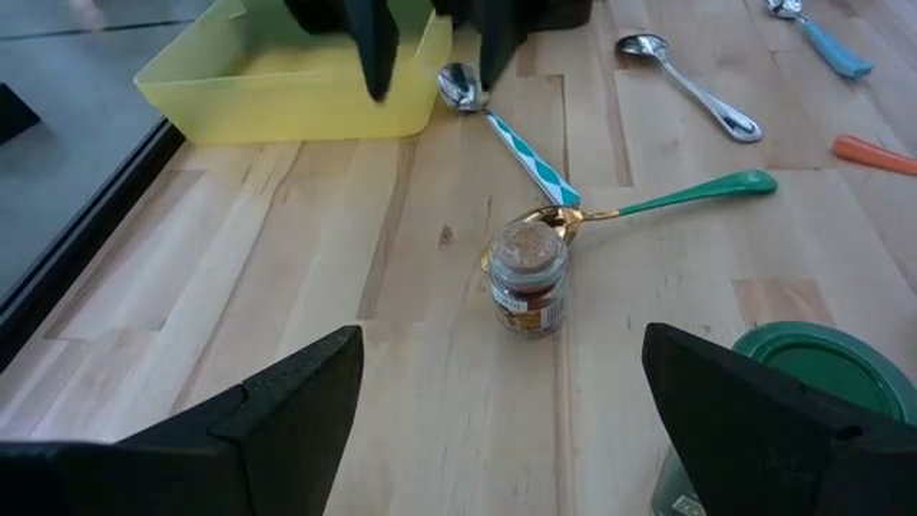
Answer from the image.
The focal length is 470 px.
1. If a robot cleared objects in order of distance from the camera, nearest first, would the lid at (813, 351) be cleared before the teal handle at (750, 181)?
Yes
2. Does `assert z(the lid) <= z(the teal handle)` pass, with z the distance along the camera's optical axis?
Yes
